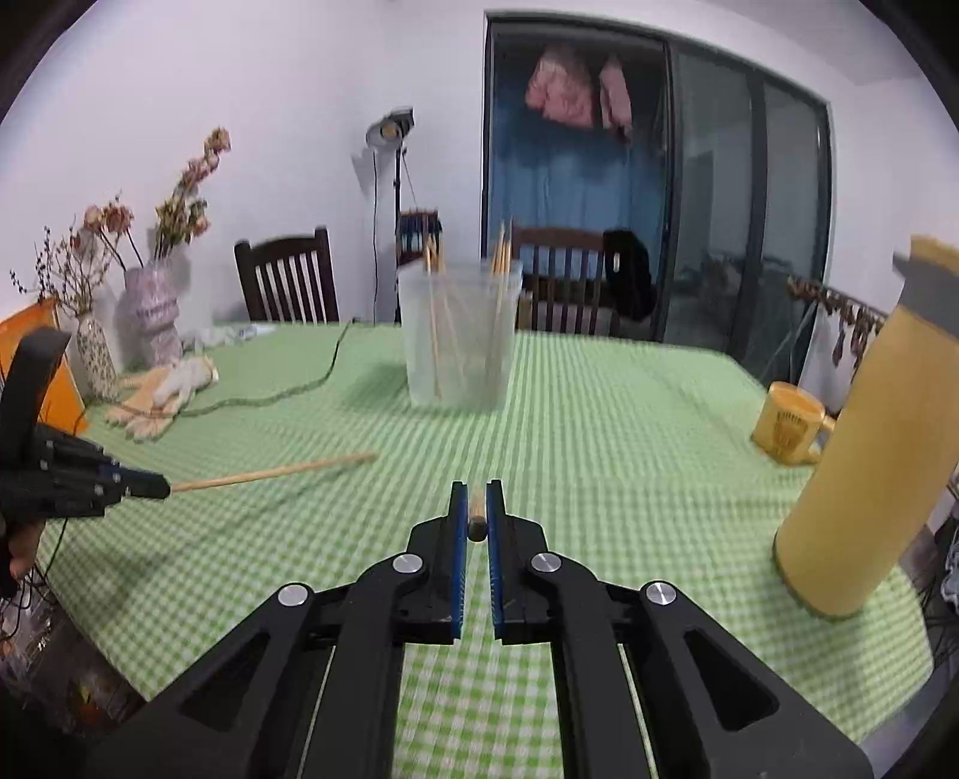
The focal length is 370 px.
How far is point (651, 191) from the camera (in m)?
2.46
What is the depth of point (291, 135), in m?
1.01
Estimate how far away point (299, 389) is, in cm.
52.1
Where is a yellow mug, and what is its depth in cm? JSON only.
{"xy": [789, 423], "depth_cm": 34.3}
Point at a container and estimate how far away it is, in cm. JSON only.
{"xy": [460, 339], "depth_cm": 43.4}
